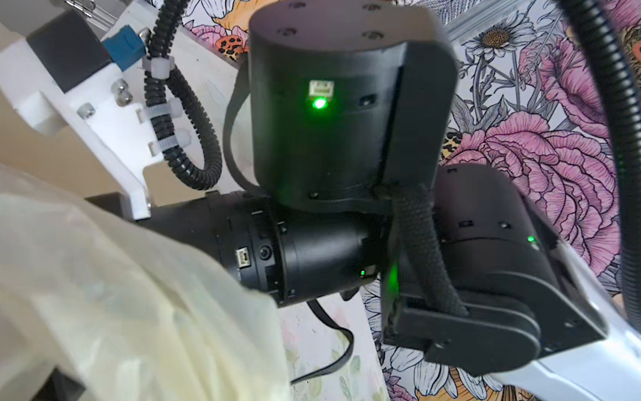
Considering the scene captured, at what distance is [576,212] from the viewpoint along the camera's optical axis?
776 mm

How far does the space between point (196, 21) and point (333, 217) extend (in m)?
0.647

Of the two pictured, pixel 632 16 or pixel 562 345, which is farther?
pixel 632 16

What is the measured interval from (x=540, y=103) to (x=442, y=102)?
82.2 centimetres

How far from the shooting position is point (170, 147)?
168mm

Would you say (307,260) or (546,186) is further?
(546,186)

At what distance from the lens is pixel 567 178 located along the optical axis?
0.792 m

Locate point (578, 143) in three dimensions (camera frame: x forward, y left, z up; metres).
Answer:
(0.793, -0.465, 0.098)

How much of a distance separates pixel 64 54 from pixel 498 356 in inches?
8.35

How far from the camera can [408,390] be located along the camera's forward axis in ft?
2.801

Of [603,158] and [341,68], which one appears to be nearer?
[341,68]

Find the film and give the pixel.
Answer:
[24,323]

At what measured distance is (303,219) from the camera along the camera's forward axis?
167 millimetres

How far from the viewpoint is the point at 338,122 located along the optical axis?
0.402 feet

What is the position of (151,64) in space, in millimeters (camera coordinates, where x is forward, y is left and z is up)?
(158, 74, 55)

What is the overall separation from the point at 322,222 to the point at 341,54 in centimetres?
7.7

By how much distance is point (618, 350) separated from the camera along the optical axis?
7.81 inches

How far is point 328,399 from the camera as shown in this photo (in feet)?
2.011
